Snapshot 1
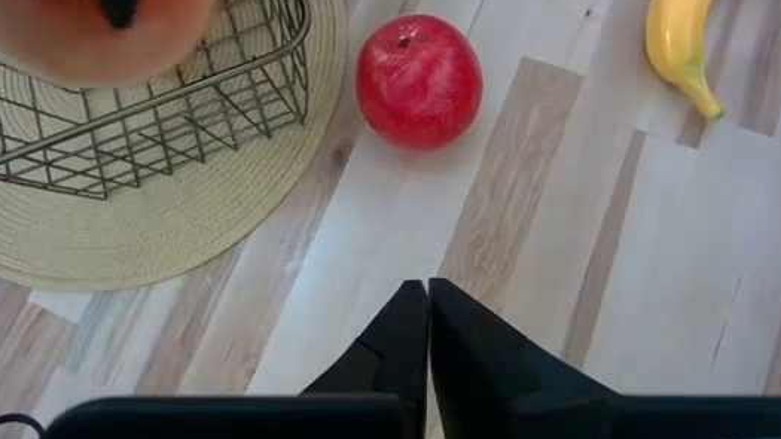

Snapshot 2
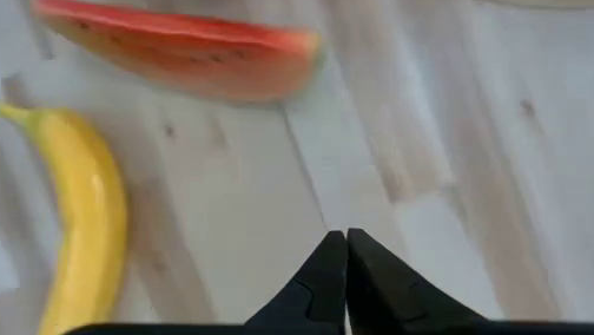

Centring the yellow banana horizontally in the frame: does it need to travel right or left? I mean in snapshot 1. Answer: left
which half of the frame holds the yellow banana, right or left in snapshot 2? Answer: left
